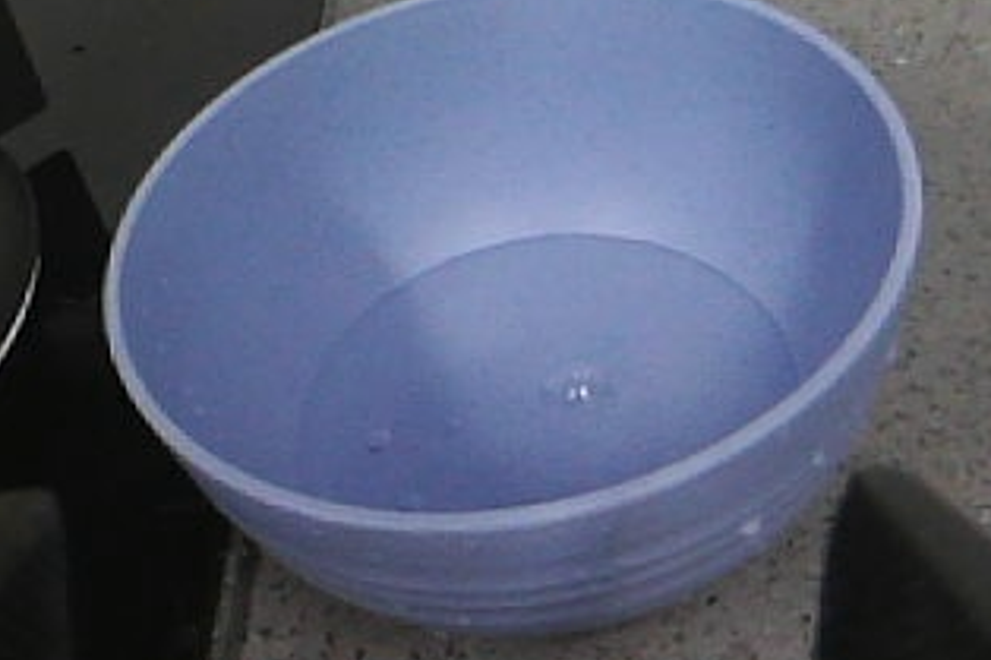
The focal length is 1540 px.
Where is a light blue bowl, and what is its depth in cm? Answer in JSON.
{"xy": [503, 304], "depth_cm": 35.2}
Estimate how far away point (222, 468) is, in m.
0.245
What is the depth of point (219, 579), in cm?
31.8
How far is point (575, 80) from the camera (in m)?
0.351
